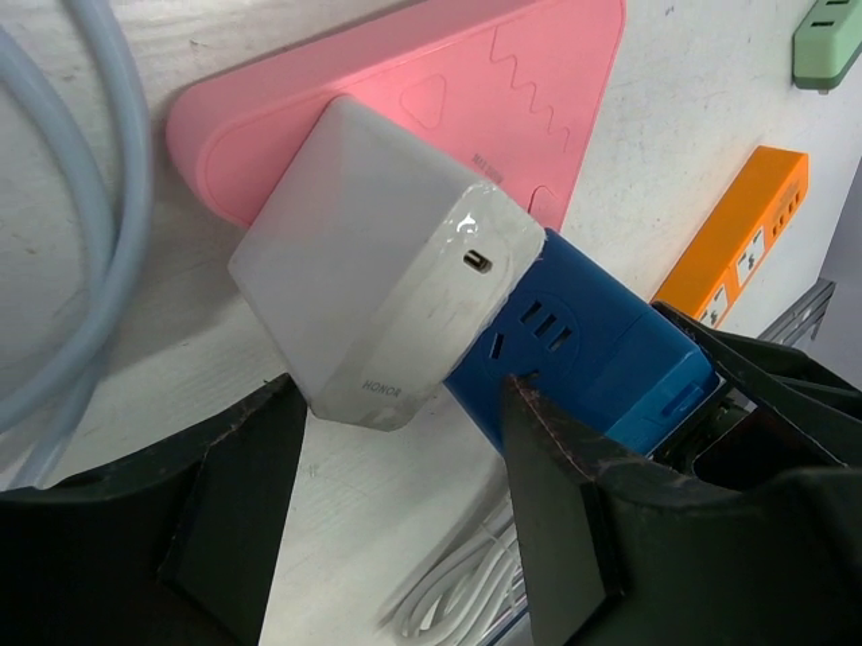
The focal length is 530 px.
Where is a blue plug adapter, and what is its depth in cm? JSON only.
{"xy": [594, 349], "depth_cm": 14.0}
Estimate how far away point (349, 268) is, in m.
0.114
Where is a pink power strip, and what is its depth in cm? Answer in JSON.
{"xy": [499, 81], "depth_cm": 14.7}
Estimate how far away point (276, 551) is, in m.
0.123
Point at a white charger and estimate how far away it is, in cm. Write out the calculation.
Pixel: (384, 255)
Opposite edges: (300, 389), (448, 157)
Size in the image = sqrt((448 - 300)^2 + (389 - 157)^2) = 275 px
Real size: about 5.9 cm
Distance = focal length * real size / size in the image = 530 * 5.9 / 275 = 11.4 cm
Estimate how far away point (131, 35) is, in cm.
12.6
